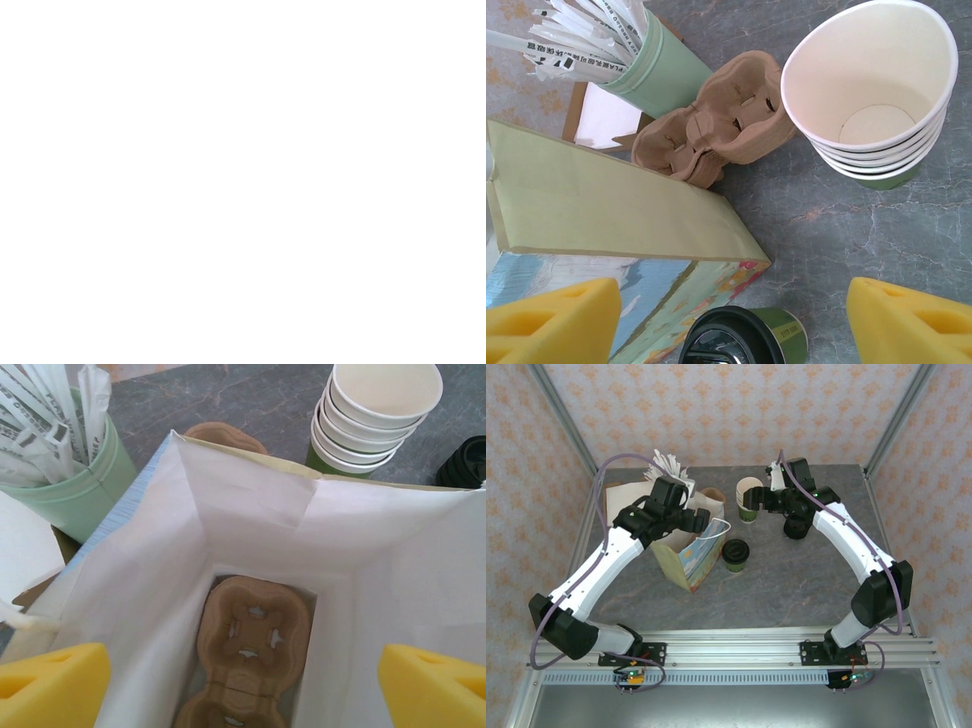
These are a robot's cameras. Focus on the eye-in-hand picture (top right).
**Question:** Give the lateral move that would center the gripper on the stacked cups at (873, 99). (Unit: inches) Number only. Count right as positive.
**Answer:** +4.6

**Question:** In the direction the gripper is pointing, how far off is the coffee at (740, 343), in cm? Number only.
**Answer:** 6.8

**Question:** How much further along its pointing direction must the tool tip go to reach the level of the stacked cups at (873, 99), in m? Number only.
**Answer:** 0.181

